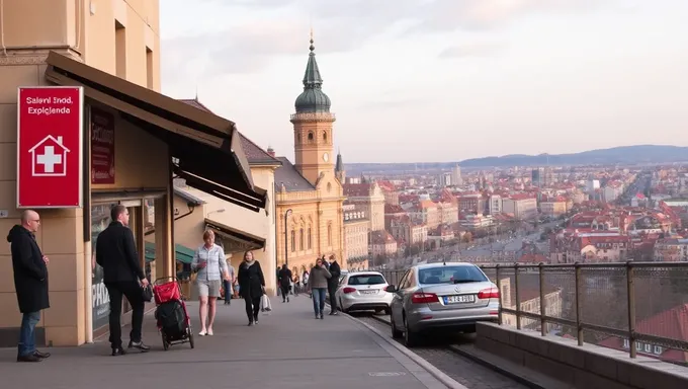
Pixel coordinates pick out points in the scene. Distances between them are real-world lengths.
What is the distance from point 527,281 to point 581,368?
4033 millimetres

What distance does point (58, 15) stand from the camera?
1470 centimetres

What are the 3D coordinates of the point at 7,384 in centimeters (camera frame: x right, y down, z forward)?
(-333, 188, 1118)

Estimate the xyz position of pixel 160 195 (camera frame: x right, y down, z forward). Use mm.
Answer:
(-3636, 10, 22359)

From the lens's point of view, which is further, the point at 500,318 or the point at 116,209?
the point at 500,318

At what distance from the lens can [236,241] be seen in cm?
5253

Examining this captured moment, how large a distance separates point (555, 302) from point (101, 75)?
6351 mm

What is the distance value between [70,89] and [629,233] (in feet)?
114

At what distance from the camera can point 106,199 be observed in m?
17.2

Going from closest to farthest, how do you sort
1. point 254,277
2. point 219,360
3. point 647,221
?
point 219,360
point 254,277
point 647,221

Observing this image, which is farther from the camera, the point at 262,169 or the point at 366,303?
the point at 262,169

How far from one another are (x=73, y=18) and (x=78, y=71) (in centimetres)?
108

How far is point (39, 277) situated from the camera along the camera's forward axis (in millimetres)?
12953

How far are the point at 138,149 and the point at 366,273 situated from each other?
14.5 m

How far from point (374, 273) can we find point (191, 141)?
1616 cm

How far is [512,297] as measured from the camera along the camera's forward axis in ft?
53.2

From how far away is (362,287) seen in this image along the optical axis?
3281cm

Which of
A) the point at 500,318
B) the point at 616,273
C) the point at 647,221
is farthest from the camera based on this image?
the point at 647,221

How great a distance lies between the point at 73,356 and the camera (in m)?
13.9

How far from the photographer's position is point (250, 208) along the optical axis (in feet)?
95.1

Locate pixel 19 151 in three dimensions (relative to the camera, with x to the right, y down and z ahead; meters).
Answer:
(-4.12, -0.55, 14.35)

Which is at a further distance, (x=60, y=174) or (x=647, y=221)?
(x=647, y=221)

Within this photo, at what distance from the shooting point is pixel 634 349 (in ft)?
33.8
